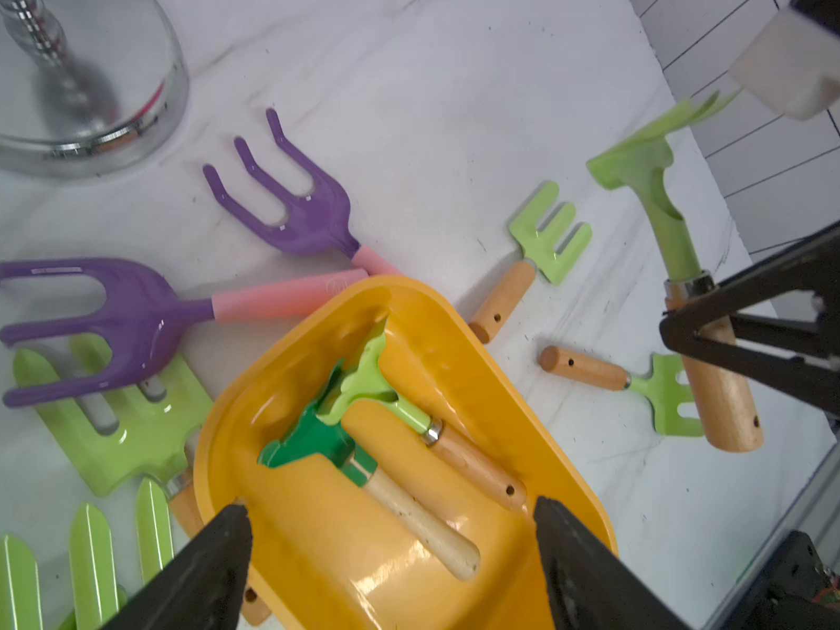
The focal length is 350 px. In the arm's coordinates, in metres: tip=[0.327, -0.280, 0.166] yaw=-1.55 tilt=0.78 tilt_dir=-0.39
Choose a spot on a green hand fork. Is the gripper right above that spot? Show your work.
Green hand fork: pixel (539, 241)
Where the gripper would land: (302, 453)
Offset right in the image ≈ 0.209 m
Offset up in the image ≈ 0.164 m
Image right, in the arm's axes = (cos(yaw), sin(yaw)) = (cos(-1.55), sin(-1.55)) = (0.021, -1.000)
Image up, in the arm's axes = (-sin(yaw), cos(yaw)) = (1.000, 0.021)
Move = offset right · image right + offset up · image up = 0.209 · (0.021, -1.000) + 0.164 · (1.000, 0.021) = (0.168, -0.206) m
New position = tip + move = (0.327, -0.280) + (0.168, -0.206) = (0.495, -0.486) m
Length of the move = √(0.168² + (-0.206)²) = 0.266 m
Lined up (within 0.02 m)? 0.266 ≥ 0.02, so no
